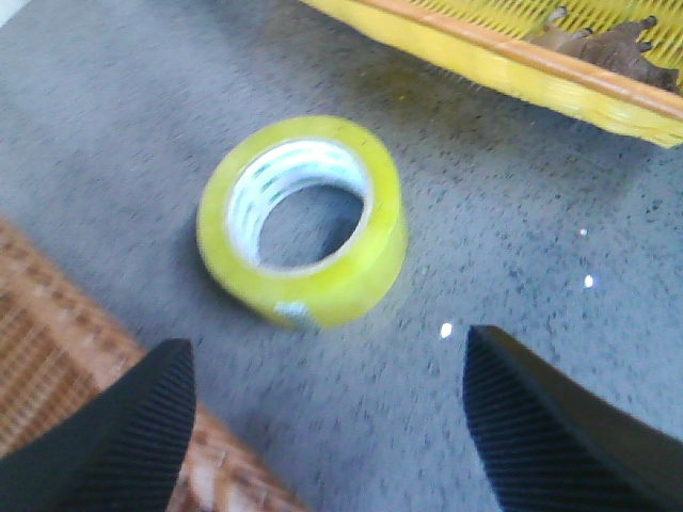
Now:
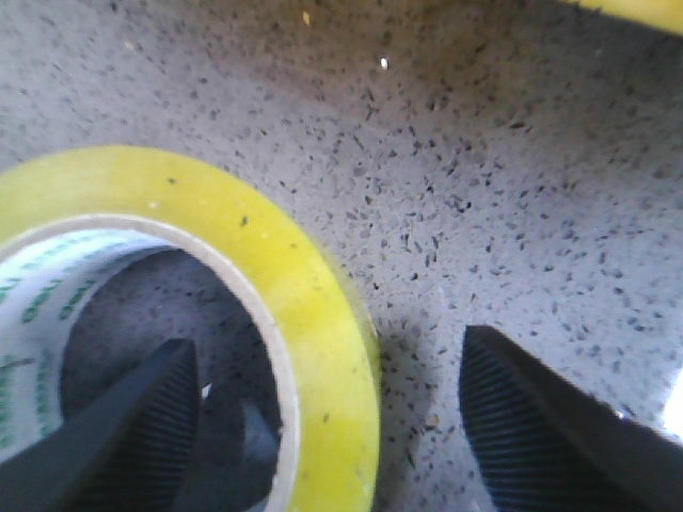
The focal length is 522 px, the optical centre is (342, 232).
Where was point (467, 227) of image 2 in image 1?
[459, 188]
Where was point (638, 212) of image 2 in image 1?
[540, 189]
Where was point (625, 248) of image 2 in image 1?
[531, 204]
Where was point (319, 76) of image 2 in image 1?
[402, 121]
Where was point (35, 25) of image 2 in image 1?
[279, 89]
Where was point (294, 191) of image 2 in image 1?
hidden
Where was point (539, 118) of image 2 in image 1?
[500, 147]
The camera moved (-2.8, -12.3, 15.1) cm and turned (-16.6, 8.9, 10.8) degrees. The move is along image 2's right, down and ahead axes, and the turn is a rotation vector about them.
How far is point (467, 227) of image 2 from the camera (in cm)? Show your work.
In image 1: (459, 188)
Lens distortion: small
With the camera's turn undone = (459, 188) rotated by (16.6, -8.9, -10.8) degrees = (356, 15)
Parallax in y = 15 - 227 = -212 px
Pixels from centre = 15 - 232 = -217 px
Depth = (focal length × move down - pixels from centre × move ahead) / parallax = (522 × (-12.3) - (-217) × 15.1) / (-212) = (-6420.6 - (-3276.7)) / (-212) = -3143.9 / (-212) = 14.8 cm
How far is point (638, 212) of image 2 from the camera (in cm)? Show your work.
In image 1: (540, 189)
Lens distortion: small
With the camera's turn undone = (540, 189) rotated by (16.6, -8.9, -10.8) degrees = (437, 4)
Parallax in y = 4 - 212 = -208 px
Pixels from centre = 4 - 232 = -228 px
Depth = (focal length × move down - pixels from centre × move ahead) / parallax = (522 × (-12.3) - (-228) × 15.1) / (-208) = (-6420.6 - (-3442.8)) / (-208) = -2977.8 / (-208) = 14.3 cm
